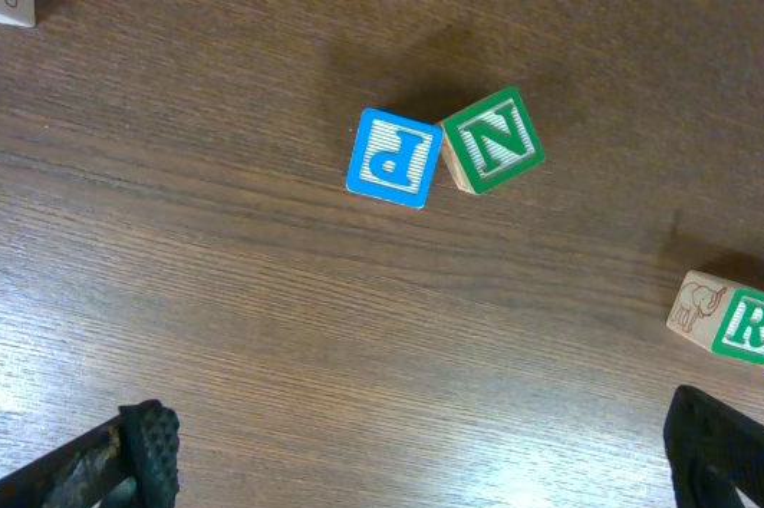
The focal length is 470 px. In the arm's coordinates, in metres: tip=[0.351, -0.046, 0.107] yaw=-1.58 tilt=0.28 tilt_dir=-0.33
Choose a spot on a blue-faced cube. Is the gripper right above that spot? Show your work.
Blue-faced cube: at (398, 142)
Where the gripper would land: (381, 285)
Error right in the image ~ 0.005 m
Error up in the image ~ 0.060 m
Image right, in the arm's axes = (cos(yaw), sin(yaw)) = (cos(-1.58), sin(-1.58)) = (-0.009, -1.000)
Image up, in the arm's axes = (-sin(yaw), cos(yaw)) = (1.000, -0.009)
Move = error right * image right + error up * image up = 0.005 * (-0.009, -1.000) + 0.060 * (1.000, -0.009) = (0.060, -0.006) m
Goal = tip + move = (0.351, -0.046) + (0.060, -0.006) = (0.411, -0.052) m
Distance to move = sqrt(0.060**2 + (-0.006)**2) = 0.060 m
Lined up (within 0.02 m)? 0.060 >= 0.02, so no
